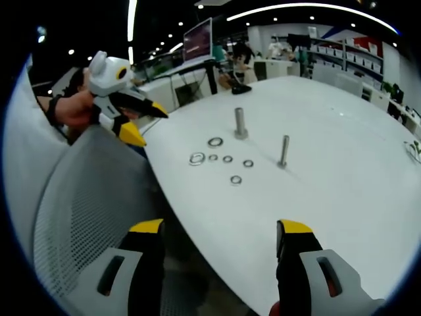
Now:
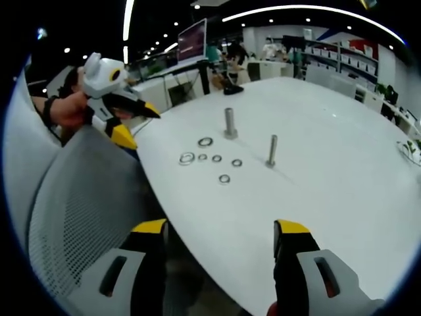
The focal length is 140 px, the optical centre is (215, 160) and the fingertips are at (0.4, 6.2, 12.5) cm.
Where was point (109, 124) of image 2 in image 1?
[117, 122]
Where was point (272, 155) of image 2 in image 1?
[284, 156]
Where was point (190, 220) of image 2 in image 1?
[200, 221]
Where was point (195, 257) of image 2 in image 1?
[204, 257]
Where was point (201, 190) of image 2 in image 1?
[212, 191]
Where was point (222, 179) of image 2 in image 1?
[234, 180]
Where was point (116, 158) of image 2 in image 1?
[124, 158]
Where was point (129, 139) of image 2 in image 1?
[138, 136]
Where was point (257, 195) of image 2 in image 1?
[268, 196]
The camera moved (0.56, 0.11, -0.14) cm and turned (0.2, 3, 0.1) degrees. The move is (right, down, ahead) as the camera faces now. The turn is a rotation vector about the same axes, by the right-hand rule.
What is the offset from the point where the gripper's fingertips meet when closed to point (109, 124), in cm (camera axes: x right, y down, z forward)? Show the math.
Same point in image 1: (117, 122)
Lens distortion: too large to triangulate
Depth ≈ 16.8 cm
Right of the camera ≈ -16.7 cm
Down from the camera ≈ -5.7 cm
Offset = (right, down, depth) - fingertips = (-16.7, -5.7, 16.8) - (0.4, 6.2, 12.5) = (-17.1, -11.9, 4.3) cm
If I closed now, would that point be between the fingertips? no
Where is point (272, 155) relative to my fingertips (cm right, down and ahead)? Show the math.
Same point in image 1: (284, 156)
Lens distortion: small
Corrected for the turn = (284, 156) rotated by (-0.2, -3, -0.1) degrees = (275, 156)
Parallax in x = 275 - 272 = 3 px, too small to triangulate
Depth ≈ 22.0 cm
Right of the camera ≈ 9.6 cm
Down from the camera ≈ -0.8 cm
Offset = (right, down, depth) - fingertips = (9.6, -0.8, 22.0) - (0.4, 6.2, 12.5) = (9.2, -7.0, 9.5) cm
If I closed now, would that point be between the fingertips? no
